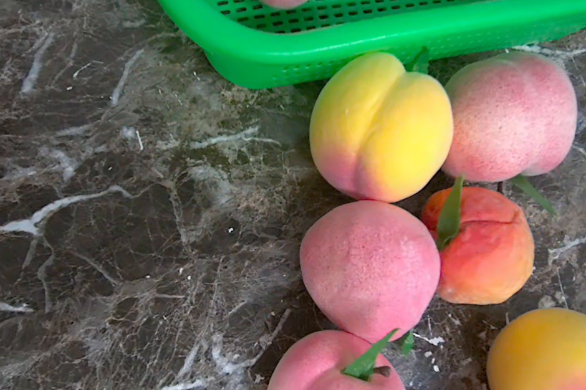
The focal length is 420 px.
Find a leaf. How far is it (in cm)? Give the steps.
Pixel: (450, 215)
Opposite edges: (445, 247), (453, 183)
Apparent span = √((453 - 445)² + (247 - 183)²) = 64 px
Physical span ≈ 3.5 cm
Depth = focal length · physical span / apparent span = 420 · 3.5 / 64 = 23.0 cm
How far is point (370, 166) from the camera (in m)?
0.232
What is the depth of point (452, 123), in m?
0.243
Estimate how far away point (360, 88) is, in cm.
22.9
